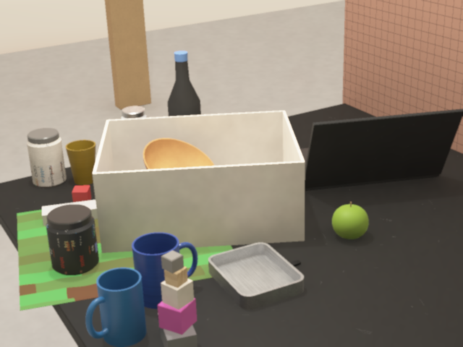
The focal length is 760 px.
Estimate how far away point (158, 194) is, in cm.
144.3
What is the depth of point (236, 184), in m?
1.45
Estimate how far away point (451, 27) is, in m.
1.82
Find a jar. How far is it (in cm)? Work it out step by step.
Location: (46, 157)
Opposite edges: (42, 128), (50, 186)
Size in the image = √((50 - 42)² + (186 - 128)²) = 59 px
Actual size ≈ 13.9 cm
Depth = focal length × actual size / size in the image = 760 × 13.9 / 59 = 179.1 cm
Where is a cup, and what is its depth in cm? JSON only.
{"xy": [82, 160], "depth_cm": 175.2}
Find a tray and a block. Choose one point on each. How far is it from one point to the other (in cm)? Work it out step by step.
Tray: at (255, 275), depth ≈ 138.4 cm
Block: at (176, 277), depth ≈ 114.0 cm
Difference across the image ≈ 13.0 cm
Depth difference = 138.4 - 114.0 = 24.4 cm
Distance = √(difference across the image² + depth difference²) = √(13.0² + 24.4²) = 27.6 cm
